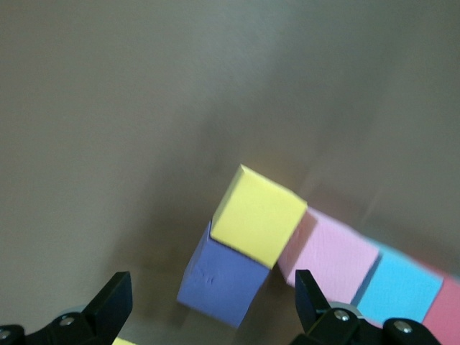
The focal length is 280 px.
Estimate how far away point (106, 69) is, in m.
0.270
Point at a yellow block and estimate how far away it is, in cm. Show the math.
Location: (259, 214)
Endpoints: (239, 251), (275, 183)
Size in pixels = √((275 - 239)² + (251 - 183)²) = 77 px
True size ≈ 6.4 cm
Depth = focal length · true size / size in pixels = 280 · 6.4 / 77 = 23.3 cm
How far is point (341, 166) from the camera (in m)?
0.286
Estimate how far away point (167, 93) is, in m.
0.274
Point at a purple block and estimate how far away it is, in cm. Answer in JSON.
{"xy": [219, 276], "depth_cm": 23.6}
